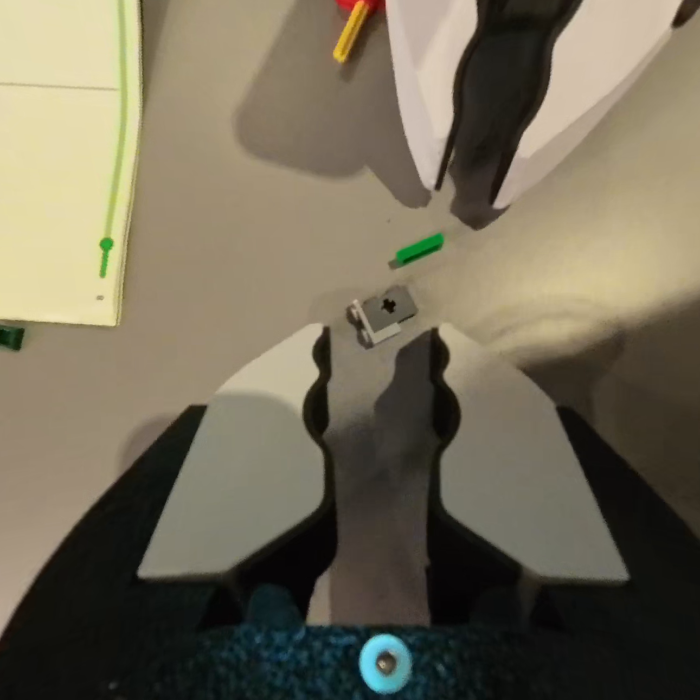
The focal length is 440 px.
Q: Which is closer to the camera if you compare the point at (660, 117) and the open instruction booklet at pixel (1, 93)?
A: The point at (660, 117), I think.
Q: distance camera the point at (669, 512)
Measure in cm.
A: Depth: 6.7 centimeters.
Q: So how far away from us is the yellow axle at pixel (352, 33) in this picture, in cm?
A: 15.4 centimeters.
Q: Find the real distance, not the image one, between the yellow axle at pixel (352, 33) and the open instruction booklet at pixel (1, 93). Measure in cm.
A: I'd say 12.7 centimeters.
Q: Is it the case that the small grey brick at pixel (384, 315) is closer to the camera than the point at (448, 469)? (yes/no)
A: No
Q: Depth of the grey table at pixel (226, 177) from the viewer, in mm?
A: 160 millimeters, roughly.
